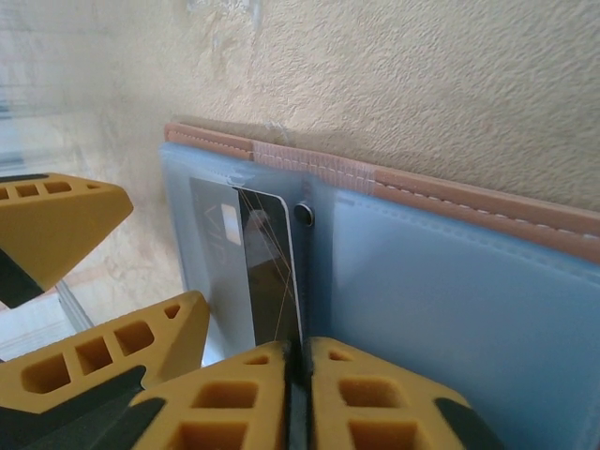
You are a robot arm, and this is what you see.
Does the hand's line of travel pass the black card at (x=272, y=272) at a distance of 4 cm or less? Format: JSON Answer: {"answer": true}
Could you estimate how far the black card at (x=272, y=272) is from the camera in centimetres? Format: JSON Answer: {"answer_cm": 10}
